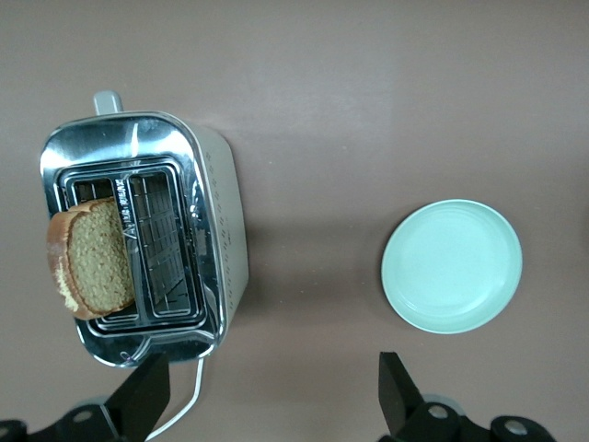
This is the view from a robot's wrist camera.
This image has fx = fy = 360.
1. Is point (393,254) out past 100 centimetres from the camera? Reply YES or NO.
NO
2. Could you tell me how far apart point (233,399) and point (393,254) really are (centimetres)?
Roughly 34.5 centimetres in a straight line.
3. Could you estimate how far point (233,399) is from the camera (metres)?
Point (233,399) sits about 0.573 metres away.
